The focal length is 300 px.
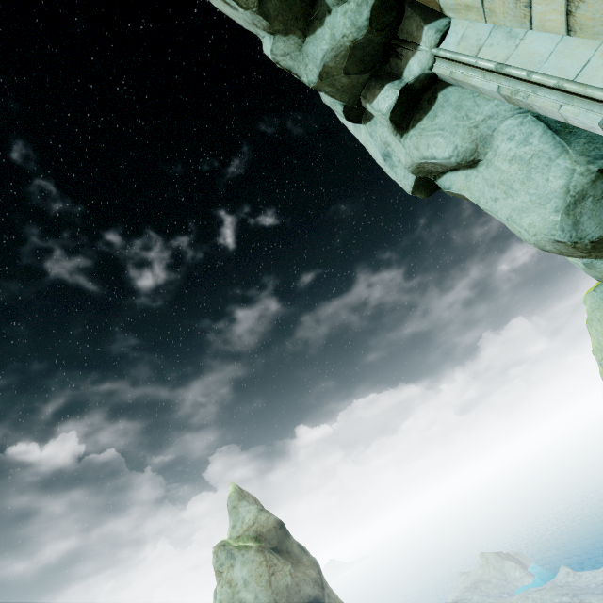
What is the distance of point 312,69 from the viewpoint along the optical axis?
20.3ft

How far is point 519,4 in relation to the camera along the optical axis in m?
3.65

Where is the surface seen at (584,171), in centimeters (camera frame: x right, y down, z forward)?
(397, -182, 423)

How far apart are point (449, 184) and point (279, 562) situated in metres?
43.1

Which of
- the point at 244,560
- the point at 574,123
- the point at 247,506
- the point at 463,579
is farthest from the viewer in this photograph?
the point at 463,579

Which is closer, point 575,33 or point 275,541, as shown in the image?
point 575,33

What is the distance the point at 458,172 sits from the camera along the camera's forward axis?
241 inches

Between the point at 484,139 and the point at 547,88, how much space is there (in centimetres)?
154

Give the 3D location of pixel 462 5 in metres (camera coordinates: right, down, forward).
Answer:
(2.30, -4.24, 4.32)

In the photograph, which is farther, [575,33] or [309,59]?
[309,59]

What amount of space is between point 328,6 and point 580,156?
4823 millimetres

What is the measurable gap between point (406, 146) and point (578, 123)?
314cm

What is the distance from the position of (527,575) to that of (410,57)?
10008 centimetres

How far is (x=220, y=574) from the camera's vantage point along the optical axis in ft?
112

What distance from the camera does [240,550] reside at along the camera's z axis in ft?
116

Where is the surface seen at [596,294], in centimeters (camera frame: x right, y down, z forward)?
(931, -22, 950)

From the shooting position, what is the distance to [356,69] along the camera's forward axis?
600cm

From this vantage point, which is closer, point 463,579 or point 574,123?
point 574,123

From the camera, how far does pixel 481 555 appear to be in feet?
245

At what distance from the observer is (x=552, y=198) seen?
181 inches

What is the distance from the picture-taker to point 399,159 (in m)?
6.88

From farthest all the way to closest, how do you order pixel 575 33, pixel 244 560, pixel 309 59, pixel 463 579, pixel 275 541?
pixel 463 579 → pixel 275 541 → pixel 244 560 → pixel 309 59 → pixel 575 33

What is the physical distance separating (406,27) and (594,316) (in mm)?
10358
